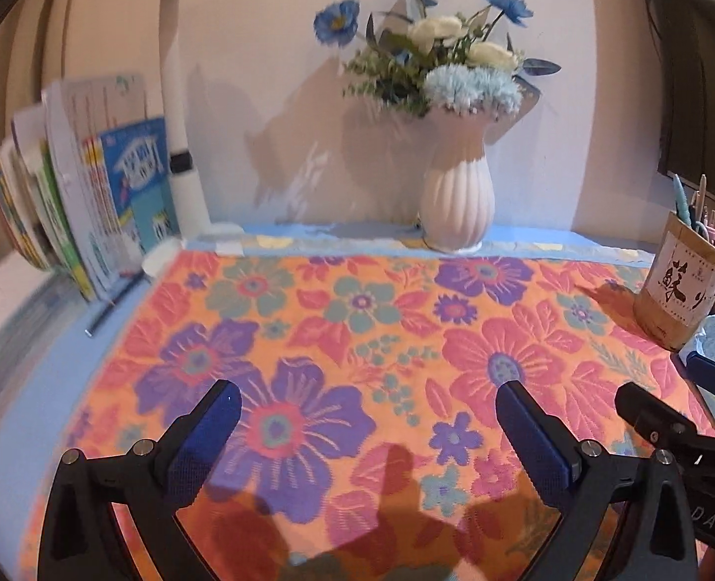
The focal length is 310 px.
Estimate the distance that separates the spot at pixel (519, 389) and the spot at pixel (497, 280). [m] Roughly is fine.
0.22
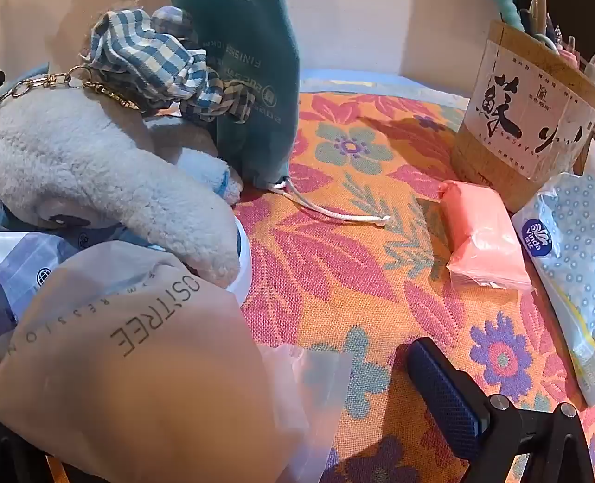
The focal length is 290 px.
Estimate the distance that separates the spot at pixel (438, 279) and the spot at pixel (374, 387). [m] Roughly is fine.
0.06
